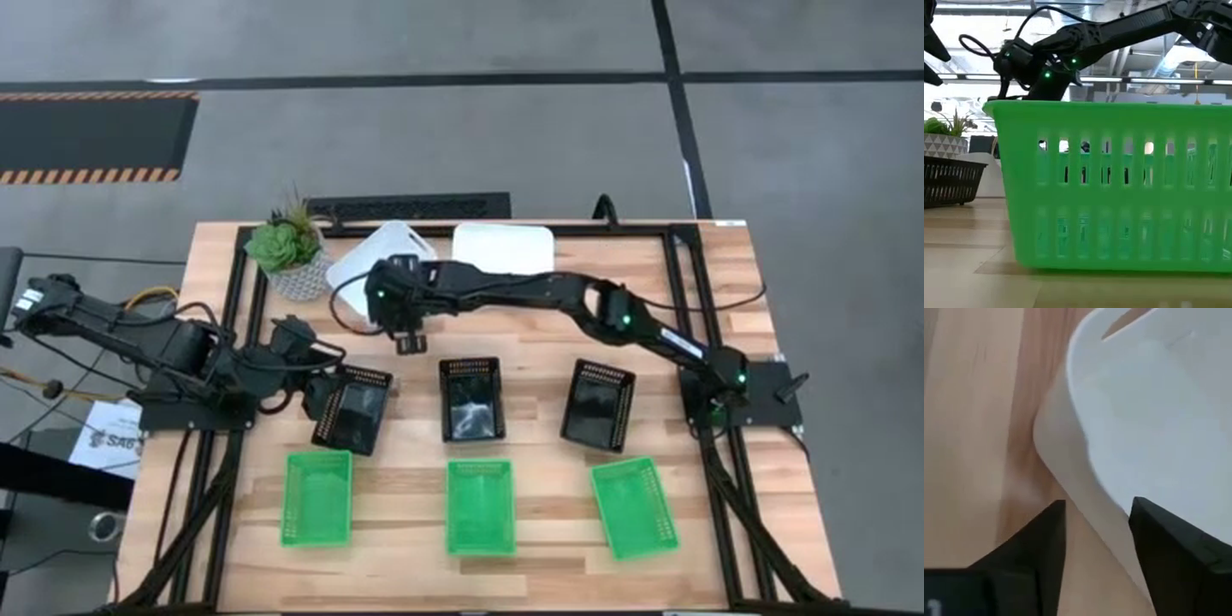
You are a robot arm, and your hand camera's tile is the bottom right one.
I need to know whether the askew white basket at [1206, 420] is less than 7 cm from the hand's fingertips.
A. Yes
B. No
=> B. No
